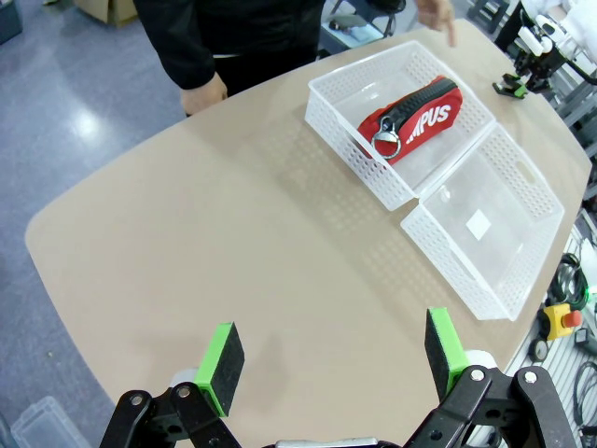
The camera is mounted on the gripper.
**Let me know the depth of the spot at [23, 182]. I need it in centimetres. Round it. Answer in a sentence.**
The distance from the camera to the spot at [23, 182] is 120 cm.

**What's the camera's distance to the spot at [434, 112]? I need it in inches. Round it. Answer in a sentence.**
The spot at [434, 112] sits 19 in from the camera.

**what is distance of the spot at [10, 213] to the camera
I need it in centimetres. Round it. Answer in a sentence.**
In camera coordinates, the spot at [10, 213] has a depth of 113 cm.

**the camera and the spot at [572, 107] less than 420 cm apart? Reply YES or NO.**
YES

